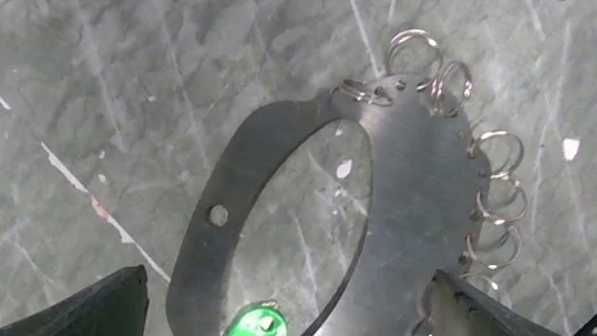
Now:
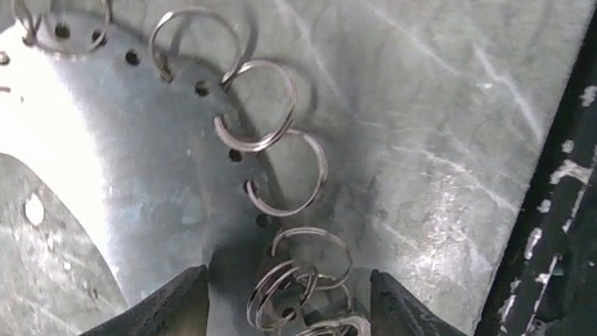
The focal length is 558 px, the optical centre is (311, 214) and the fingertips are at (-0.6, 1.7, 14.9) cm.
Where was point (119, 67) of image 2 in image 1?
[451, 133]
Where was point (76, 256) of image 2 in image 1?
[344, 210]
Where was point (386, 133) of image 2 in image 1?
[540, 255]
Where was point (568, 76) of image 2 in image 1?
out of view
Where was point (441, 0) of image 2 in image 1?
out of view
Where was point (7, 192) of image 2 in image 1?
[337, 147]
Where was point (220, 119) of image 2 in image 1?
[480, 193]
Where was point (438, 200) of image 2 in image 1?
[540, 305]
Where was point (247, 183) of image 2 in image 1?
[469, 235]
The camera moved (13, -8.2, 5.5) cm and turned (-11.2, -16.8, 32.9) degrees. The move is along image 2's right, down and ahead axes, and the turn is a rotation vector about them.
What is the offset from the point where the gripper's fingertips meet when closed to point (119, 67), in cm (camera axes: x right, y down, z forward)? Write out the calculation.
In image 1: (451, 133)
Lens distortion: small
Without the rotation = (451, 133) rotated by (11.2, 16.8, -32.9) degrees = (534, -122)
Disparity in x = 534 - 119 = 415 px
Pixels from centre = 534 - 311 = 223 px
Depth = (focal length * move right - pixels from centre * move ahead) / disparity = (558 * 13 - 223 * 5.5) / 415 = (7254 - 1226.5) / 415 = 6027.5 / 415 = 14.5 cm
Right of the camera = (x - centre x) * depth / focal length = (119 - 311) * 14.5 / 558 = -5.0 cm
Down from the camera = (y - centre y) * depth / focal length = (67 - 214) * 14.5 / 558 = -3.8 cm
Offset = (right, down, depth) - fingertips = (-5.0, -3.8, 14.5) - (-0.6, 1.7, 14.9) = (-4.4, -5.5, -0.4) cm
Would closing now pinch that exact spot? no
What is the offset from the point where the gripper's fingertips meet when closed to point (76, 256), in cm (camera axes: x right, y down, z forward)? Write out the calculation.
In image 1: (344, 210)
Lens distortion: small
Without the rotation = (344, 210) rotated by (11.2, 16.8, -32.9) degrees = (469, 33)
Disparity in x = 469 - 76 = 393 px
Pixels from centre = 469 - 311 = 158 px
Depth = (focal length * move right - pixels from centre * move ahead) / disparity = (558 * 13 - 158 * 5.5) / 393 = (7254 - 869) / 393 = 6385 / 393 = 16.2 cm
Right of the camera = (x - centre x) * depth / focal length = (76 - 311) * 16.2 / 558 = -6.8 cm
Down from the camera = (y - centre y) * depth / focal length = (256 - 214) * 16.2 / 558 = 1.2 cm
Offset = (right, down, depth) - fingertips = (-6.8, 1.2, 16.2) - (-0.6, 1.7, 14.9) = (-6.2, -0.5, 1.3) cm
Would closing now pinch that exact spot? no
